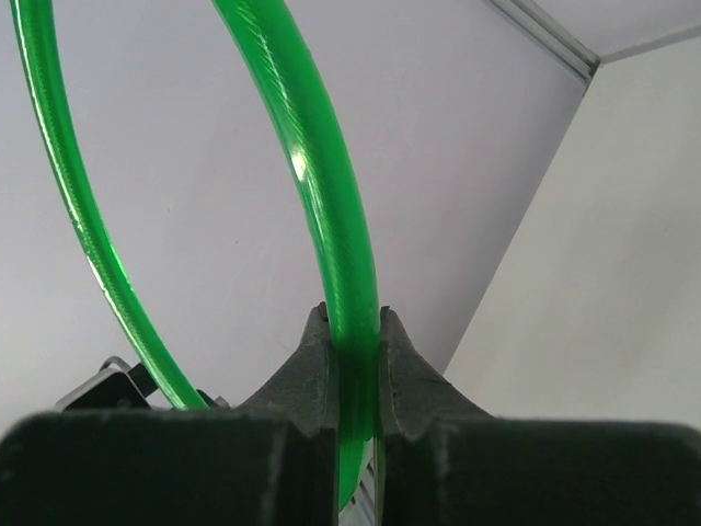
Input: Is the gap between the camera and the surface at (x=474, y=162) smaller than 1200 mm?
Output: yes
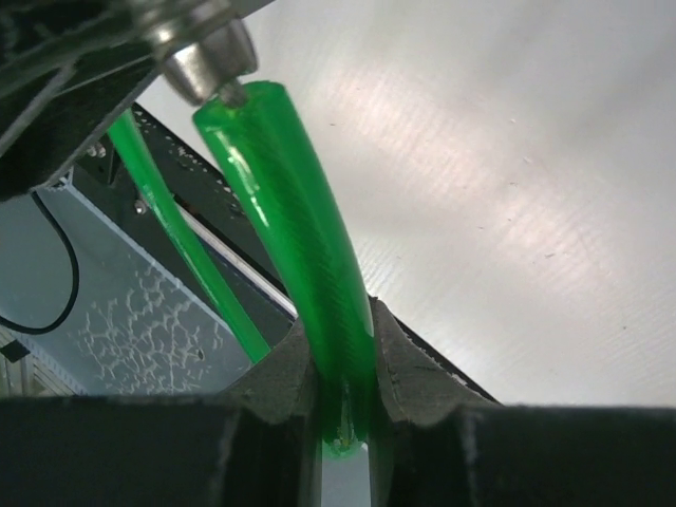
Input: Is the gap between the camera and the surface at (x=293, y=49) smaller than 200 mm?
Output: no
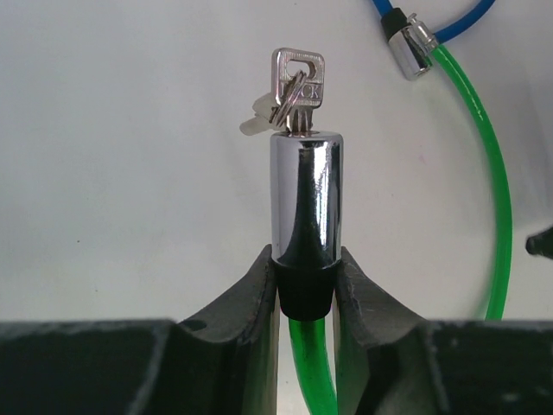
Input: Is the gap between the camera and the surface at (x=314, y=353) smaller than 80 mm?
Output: no
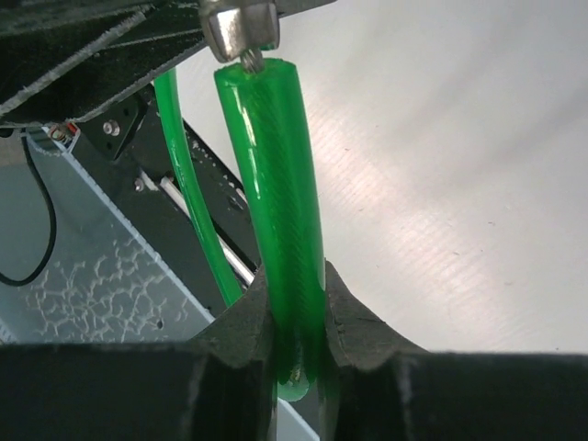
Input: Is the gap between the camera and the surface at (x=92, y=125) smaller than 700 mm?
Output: yes
